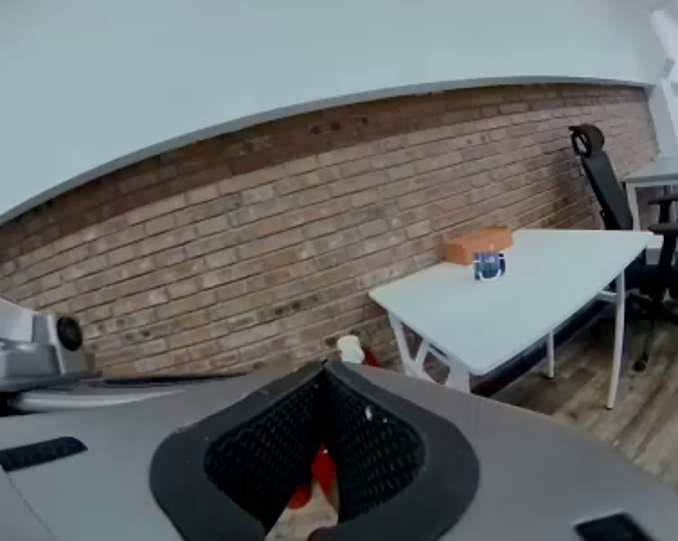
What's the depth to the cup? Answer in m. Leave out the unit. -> 0.747
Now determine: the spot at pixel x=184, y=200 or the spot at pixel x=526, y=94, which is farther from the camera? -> spot at pixel x=526, y=94
